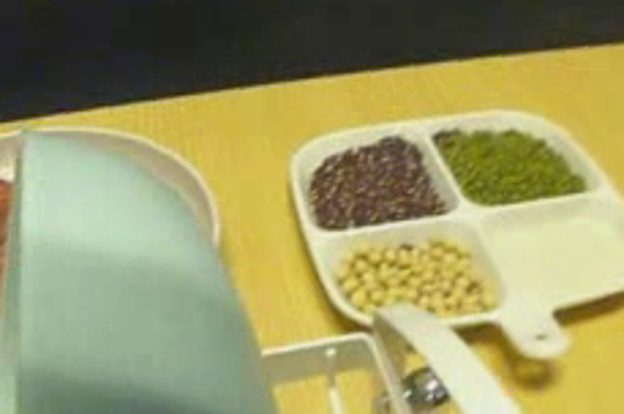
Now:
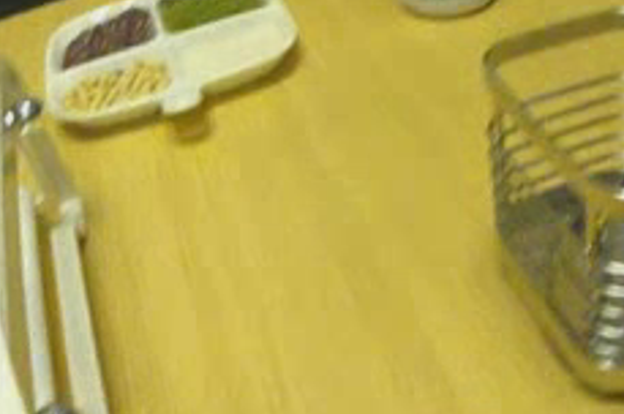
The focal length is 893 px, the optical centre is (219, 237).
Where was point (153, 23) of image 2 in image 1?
[437, 176]
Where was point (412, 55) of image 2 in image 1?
out of view
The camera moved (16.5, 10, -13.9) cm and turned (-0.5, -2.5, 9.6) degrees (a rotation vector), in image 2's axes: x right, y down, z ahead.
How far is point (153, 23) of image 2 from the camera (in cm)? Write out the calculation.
Match in image 1: (437, 176)
Lens distortion: too large to triangulate
Depth by eye ≈ 58.6 cm
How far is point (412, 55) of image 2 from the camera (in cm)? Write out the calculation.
Match in image 1: out of view, so can't triangulate
Depth by eye ≈ 48.7 cm
